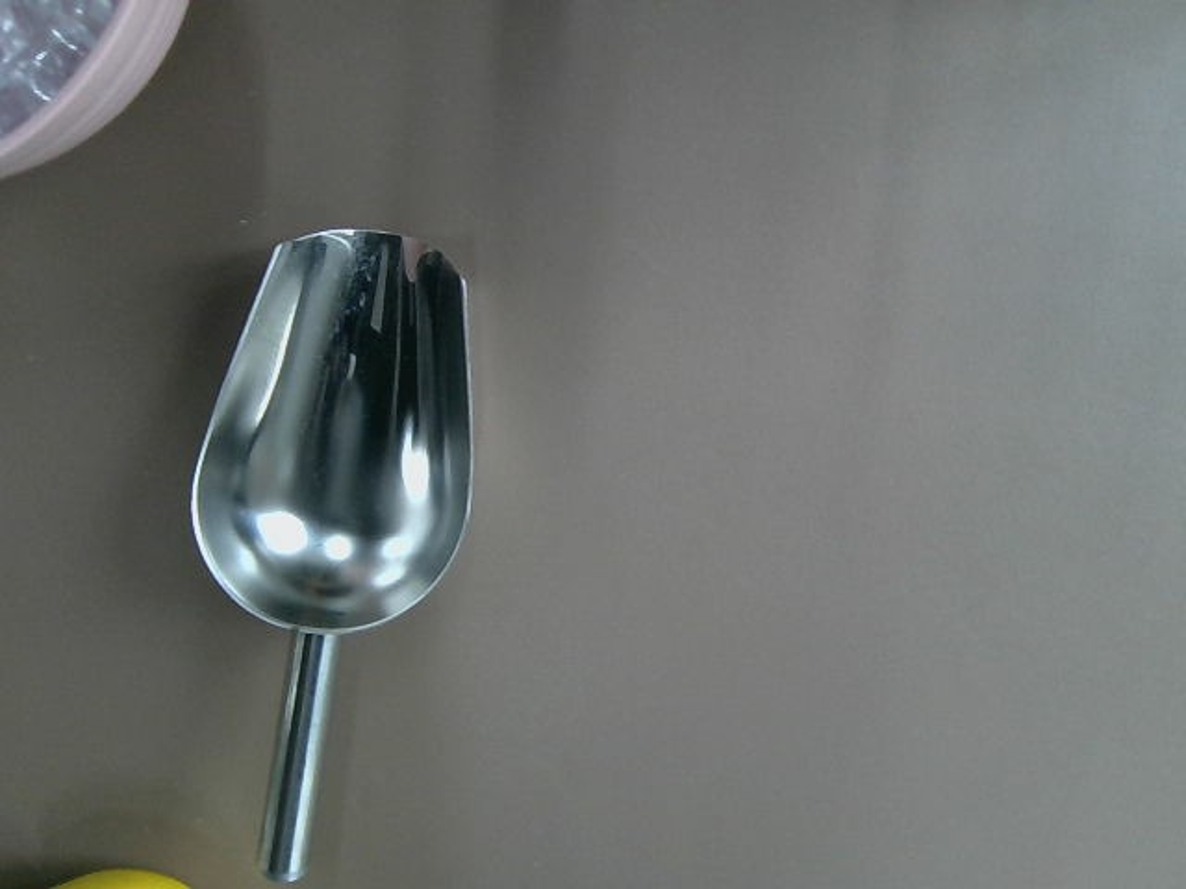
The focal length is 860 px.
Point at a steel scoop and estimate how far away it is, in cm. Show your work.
Location: (330, 480)
Opposite edges: (193, 513), (433, 586)
Apparent span = sqrt((433 - 193)^2 + (586 - 513)^2) = 251 px
Physical span: about 8.9 cm
Depth = focal length * physical span / apparent span = 860 * 8.9 / 251 = 30.5 cm
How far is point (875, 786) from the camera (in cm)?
39.1
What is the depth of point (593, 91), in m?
0.33
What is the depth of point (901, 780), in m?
0.39
